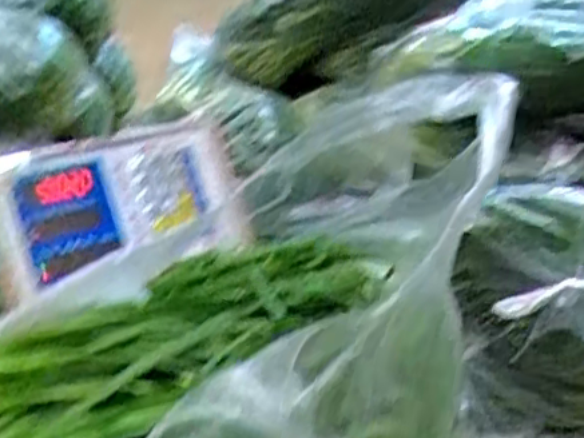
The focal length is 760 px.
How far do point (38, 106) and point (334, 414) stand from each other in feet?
4.129

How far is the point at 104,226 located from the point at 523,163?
2.064 ft

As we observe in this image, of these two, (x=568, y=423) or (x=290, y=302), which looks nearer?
(x=290, y=302)

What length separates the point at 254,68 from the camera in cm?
145.5

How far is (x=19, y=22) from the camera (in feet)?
5.118

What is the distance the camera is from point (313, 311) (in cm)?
67.2

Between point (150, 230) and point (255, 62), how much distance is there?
755 mm

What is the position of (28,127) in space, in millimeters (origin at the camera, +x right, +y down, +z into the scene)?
(-548, -190, 1593)

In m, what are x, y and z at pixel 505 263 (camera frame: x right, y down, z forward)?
(0.257, 0.054, 0.915)

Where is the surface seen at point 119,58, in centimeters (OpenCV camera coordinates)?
(-45.7, -42.7, 202.8)

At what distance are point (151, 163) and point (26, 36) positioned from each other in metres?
0.920

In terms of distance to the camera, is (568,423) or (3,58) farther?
(3,58)

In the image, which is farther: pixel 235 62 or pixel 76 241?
pixel 235 62

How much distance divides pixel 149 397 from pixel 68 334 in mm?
90

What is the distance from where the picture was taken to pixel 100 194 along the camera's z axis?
2.424ft

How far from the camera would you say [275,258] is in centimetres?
65.3

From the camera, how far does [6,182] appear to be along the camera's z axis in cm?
69.2

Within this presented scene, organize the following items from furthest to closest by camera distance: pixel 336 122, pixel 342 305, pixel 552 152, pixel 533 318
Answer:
pixel 552 152
pixel 533 318
pixel 342 305
pixel 336 122

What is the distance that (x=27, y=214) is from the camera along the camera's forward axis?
0.704 meters

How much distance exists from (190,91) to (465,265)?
0.795 m

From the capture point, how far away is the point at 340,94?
1376mm

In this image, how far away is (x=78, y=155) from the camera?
72.4 centimetres

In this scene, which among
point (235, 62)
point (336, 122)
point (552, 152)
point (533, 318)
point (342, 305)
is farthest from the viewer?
point (235, 62)
